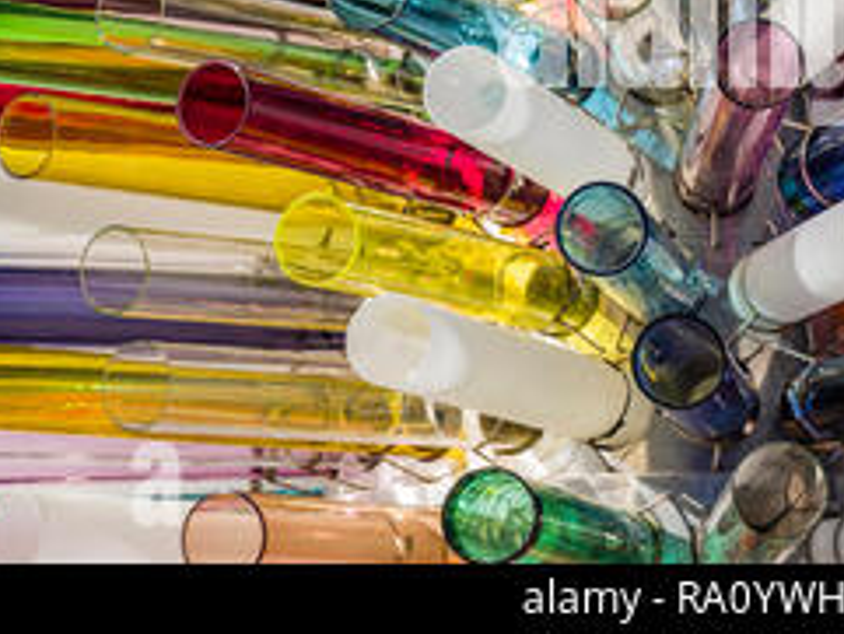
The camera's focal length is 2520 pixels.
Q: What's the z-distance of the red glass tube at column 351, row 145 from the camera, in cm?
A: Looks like 188 centimeters.
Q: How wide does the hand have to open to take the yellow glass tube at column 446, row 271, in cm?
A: Somewhere near 6 centimeters.
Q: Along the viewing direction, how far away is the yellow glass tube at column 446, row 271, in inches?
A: Around 73 inches.
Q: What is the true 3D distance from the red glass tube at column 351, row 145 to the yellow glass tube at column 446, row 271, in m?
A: That's roughly 0.12 meters.
